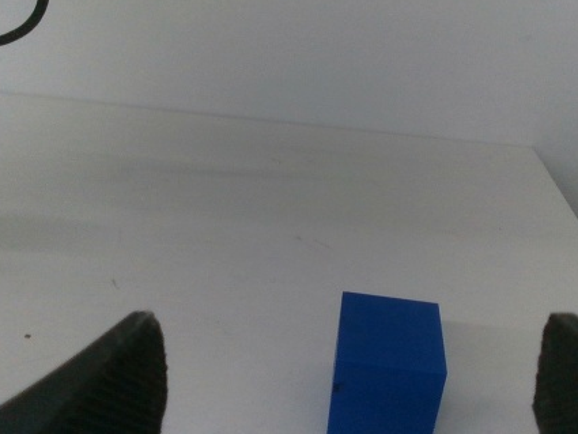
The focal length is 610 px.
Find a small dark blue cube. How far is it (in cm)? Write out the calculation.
Position in the image: (391, 361)
Endpoints: (335, 362), (446, 375)
Size in pixels = √((446 − 335)² + (375 − 362)²) = 112 px
True size ≈ 4.7 cm
Depth = focal length × true size / size in pixels = 610 × 4.7 / 112 = 25.6 cm
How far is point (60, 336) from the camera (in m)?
0.335
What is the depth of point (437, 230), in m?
0.472
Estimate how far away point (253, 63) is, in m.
0.627
